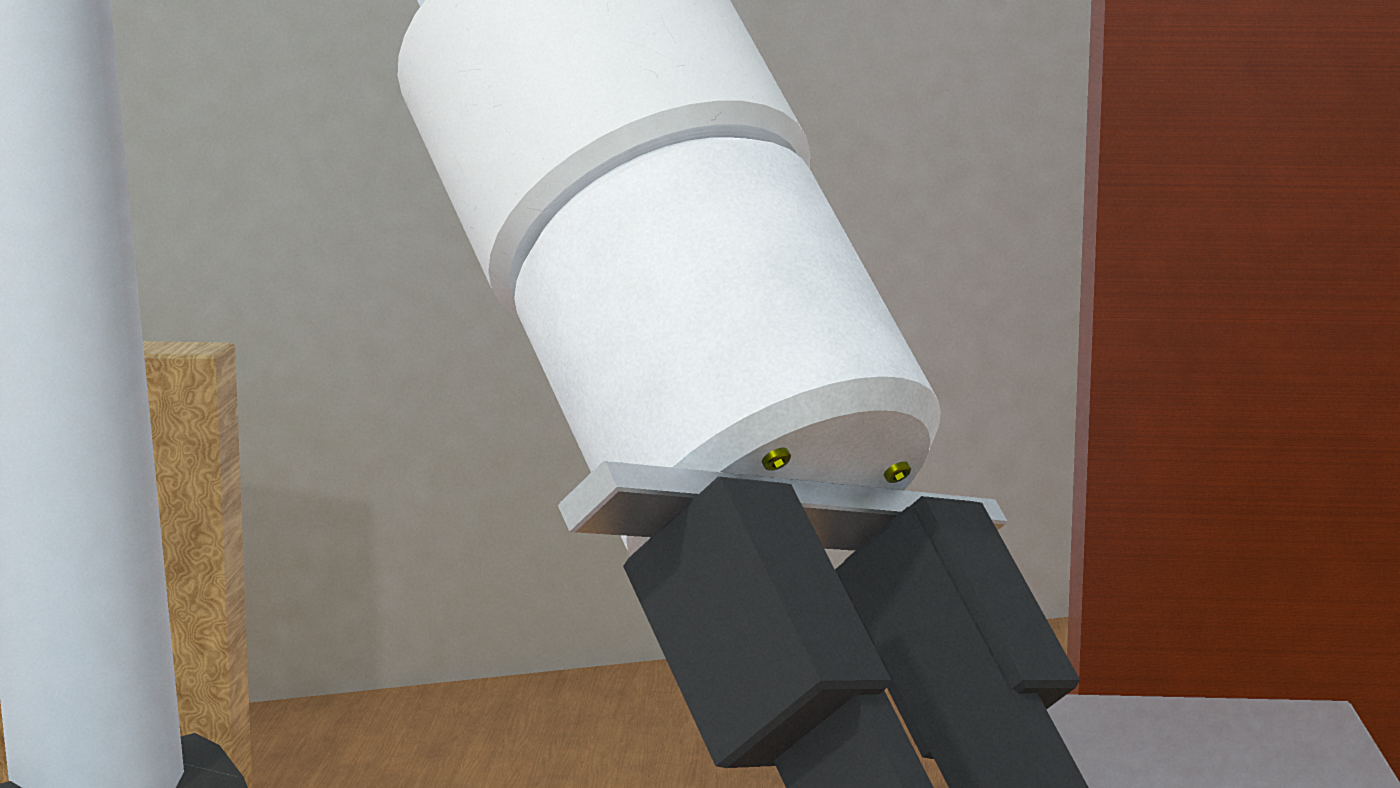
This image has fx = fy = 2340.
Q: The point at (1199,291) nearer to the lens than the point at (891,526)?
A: No.
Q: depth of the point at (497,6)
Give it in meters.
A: 0.43 meters.
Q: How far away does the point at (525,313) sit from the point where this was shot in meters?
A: 0.43 meters.
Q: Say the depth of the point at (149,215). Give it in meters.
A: 3.03 meters.
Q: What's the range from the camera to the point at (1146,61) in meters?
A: 2.47 meters.
